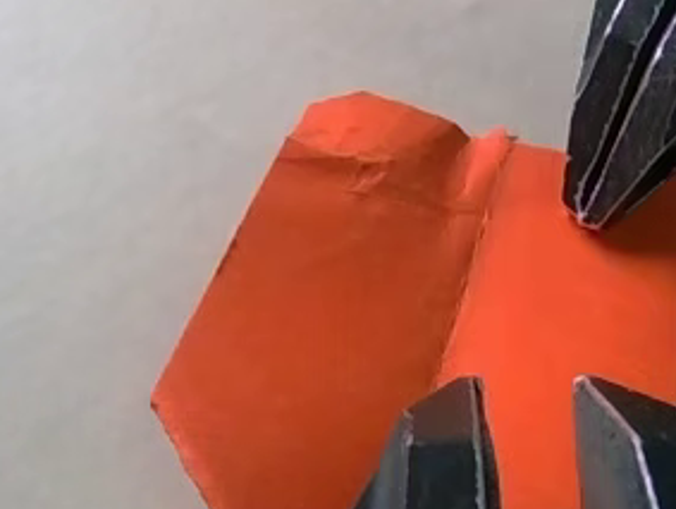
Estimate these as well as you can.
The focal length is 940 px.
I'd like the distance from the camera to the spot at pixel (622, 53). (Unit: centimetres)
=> 14.9 cm.
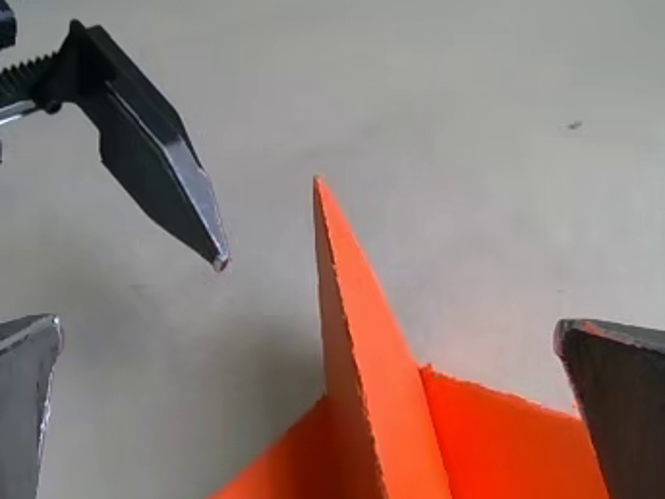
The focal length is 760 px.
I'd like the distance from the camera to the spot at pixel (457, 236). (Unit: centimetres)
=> 21.7 cm.
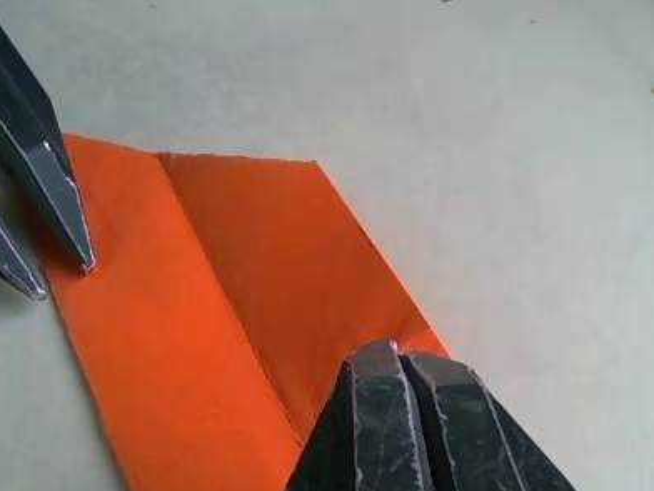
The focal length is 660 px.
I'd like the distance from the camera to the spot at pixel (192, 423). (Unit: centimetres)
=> 14.4 cm.
